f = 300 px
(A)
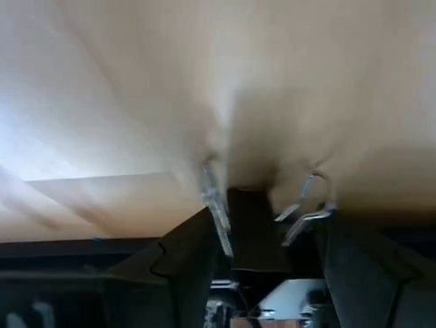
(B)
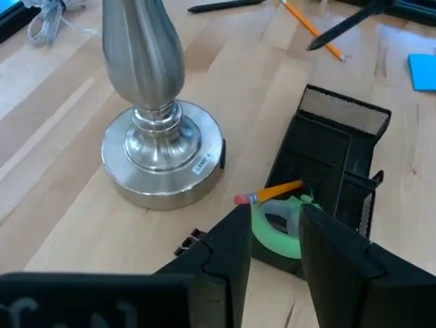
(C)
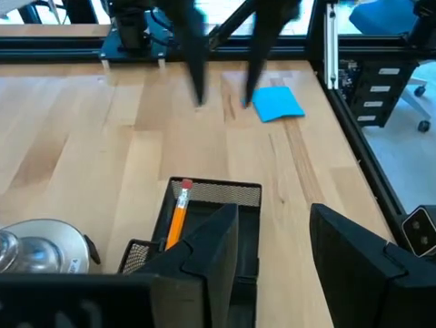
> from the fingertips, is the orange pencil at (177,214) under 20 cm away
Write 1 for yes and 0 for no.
1
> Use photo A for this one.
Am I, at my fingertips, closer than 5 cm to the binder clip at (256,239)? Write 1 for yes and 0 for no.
1
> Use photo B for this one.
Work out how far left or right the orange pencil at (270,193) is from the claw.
Right 1.2 cm.
